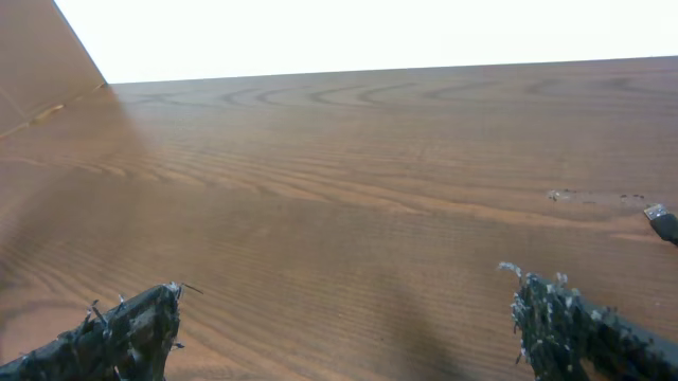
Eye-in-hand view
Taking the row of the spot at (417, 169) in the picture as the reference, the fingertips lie below it.
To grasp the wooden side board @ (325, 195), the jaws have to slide left.
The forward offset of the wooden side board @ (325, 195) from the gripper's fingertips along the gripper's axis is 27.4cm.
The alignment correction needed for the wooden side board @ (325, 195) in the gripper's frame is 1.3cm to the left and 9.4cm down.
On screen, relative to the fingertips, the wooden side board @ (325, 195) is higher.
